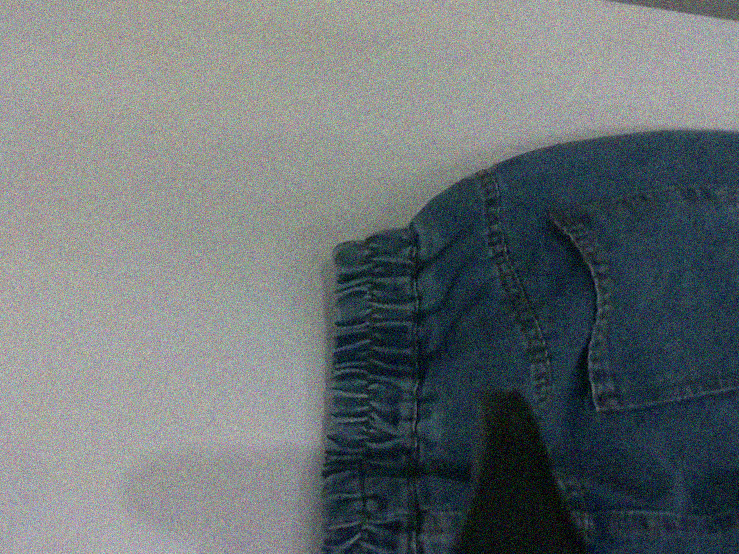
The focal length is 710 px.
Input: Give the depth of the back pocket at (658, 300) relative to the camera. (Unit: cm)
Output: About 38.0 cm.
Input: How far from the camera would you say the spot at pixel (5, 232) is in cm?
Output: About 34.2 cm.
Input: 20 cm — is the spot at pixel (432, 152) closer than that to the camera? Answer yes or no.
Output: No.
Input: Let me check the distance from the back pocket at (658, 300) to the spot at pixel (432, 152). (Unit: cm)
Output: About 14.6 cm.
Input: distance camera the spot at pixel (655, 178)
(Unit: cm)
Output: About 40.0 cm.
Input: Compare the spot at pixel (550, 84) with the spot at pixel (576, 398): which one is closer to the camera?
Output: The spot at pixel (576, 398).
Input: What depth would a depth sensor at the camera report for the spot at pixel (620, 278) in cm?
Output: About 37.6 cm.
